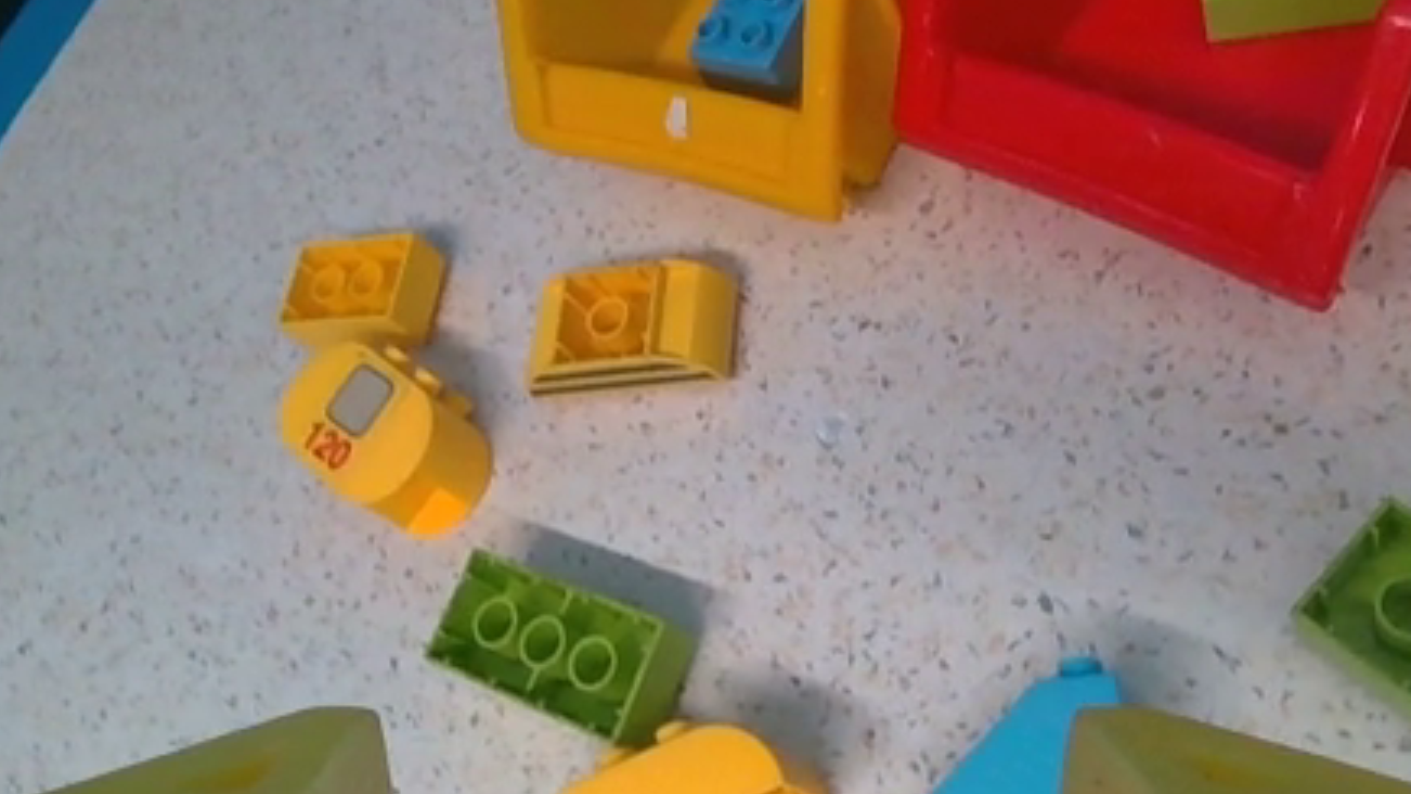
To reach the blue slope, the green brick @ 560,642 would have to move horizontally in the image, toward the right.
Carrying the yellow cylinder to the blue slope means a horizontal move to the right in the frame.
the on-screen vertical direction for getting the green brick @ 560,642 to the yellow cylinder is up
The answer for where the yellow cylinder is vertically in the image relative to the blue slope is up.
